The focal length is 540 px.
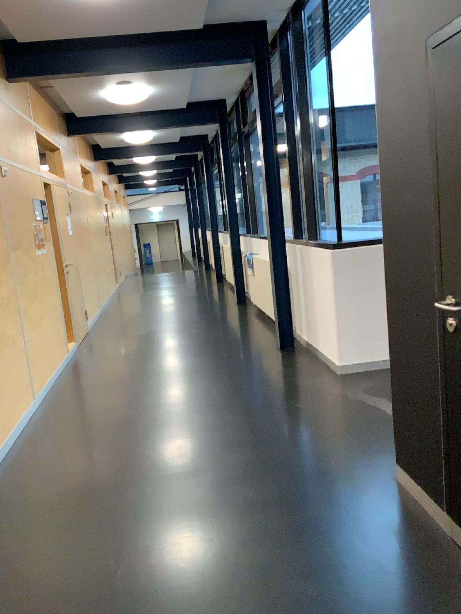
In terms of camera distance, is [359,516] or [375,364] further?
[375,364]

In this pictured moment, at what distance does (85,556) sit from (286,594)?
0.92 meters

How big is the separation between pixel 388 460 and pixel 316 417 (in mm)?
775

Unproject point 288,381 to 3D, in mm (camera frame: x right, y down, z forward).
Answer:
(495, 635, 4574)

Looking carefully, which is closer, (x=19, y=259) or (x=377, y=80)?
(x=377, y=80)

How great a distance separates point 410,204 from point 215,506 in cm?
172

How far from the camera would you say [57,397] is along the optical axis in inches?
184

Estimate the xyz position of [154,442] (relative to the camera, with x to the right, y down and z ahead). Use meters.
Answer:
(-0.50, 0.90, 3.57)

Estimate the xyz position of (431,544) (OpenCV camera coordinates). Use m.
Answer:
(0.83, 0.99, 2.25)

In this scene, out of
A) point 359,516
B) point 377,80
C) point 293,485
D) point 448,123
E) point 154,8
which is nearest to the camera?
point 448,123

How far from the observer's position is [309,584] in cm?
208

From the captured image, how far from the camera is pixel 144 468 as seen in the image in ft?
10.6

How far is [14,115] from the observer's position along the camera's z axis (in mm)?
4582

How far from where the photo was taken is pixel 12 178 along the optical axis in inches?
173

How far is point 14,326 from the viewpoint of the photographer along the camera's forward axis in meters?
4.08

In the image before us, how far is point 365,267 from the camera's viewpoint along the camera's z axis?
441 centimetres

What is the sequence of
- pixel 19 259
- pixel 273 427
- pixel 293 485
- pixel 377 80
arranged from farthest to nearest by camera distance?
pixel 19 259
pixel 273 427
pixel 293 485
pixel 377 80

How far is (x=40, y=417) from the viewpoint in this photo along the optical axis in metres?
4.22

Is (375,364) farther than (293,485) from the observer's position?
Yes

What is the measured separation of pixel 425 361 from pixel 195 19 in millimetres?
3429

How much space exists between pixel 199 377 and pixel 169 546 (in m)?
2.56

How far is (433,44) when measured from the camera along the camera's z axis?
188 cm

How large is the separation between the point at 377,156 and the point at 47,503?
8.03ft
